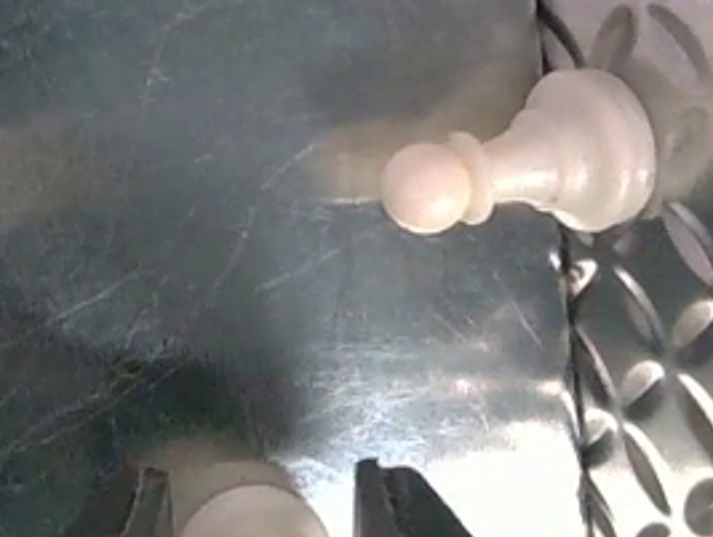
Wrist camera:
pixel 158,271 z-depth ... 0.099 meters
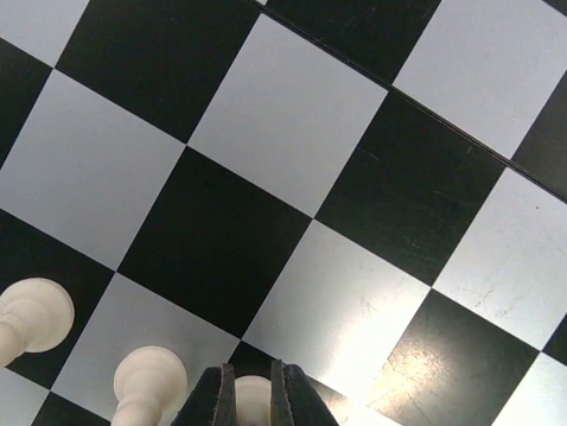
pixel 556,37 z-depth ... 0.105 meters
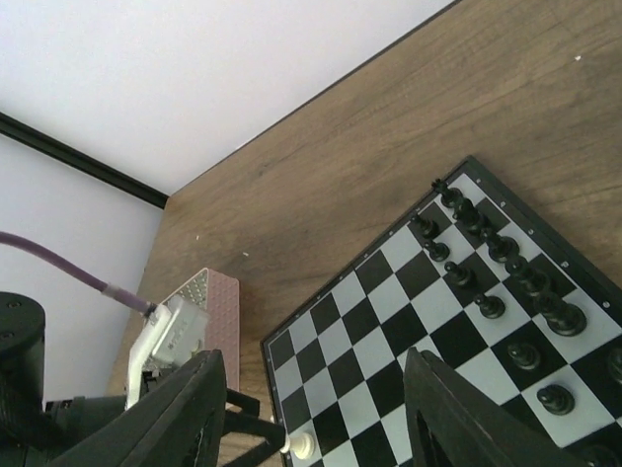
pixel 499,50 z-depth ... 0.367 meters
